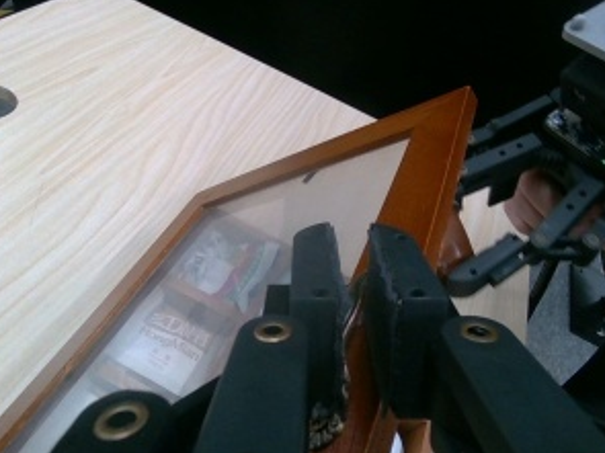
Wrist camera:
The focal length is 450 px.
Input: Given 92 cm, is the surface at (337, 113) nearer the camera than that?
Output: Yes.
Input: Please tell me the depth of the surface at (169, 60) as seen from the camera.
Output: Estimated at 50 cm.
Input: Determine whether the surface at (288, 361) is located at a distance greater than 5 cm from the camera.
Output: Yes.
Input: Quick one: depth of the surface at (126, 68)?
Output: 47 cm or so.
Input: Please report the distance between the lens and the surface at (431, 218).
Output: Somewhere near 14 cm.
